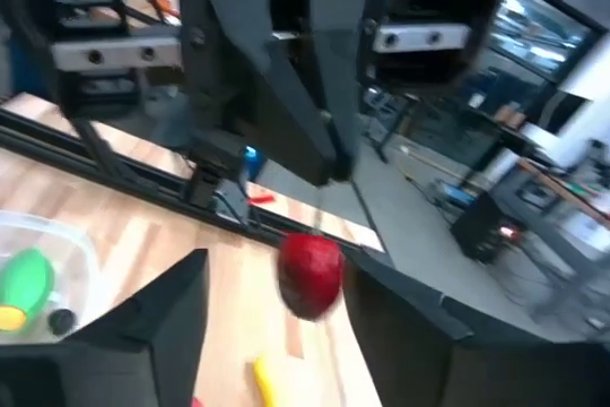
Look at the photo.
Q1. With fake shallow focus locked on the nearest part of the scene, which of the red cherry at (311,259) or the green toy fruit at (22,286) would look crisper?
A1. the red cherry

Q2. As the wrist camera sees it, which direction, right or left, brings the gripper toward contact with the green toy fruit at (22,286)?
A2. left

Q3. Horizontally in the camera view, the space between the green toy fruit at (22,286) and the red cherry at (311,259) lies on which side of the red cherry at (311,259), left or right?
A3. left

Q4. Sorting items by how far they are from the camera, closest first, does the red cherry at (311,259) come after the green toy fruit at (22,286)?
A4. no

